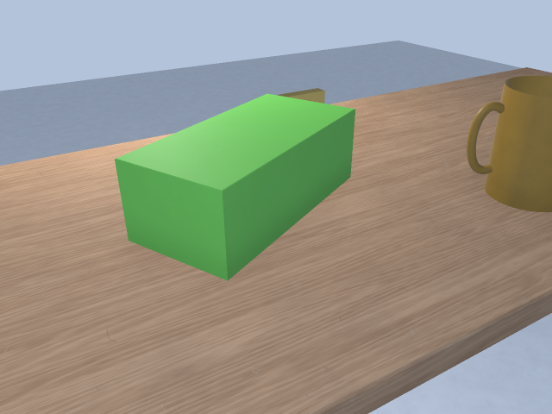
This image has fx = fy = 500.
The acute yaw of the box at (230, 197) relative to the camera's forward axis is 33°.
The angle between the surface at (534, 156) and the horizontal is 89°.
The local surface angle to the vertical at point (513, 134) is 1°.
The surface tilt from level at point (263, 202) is 90°.
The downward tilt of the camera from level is 28°.
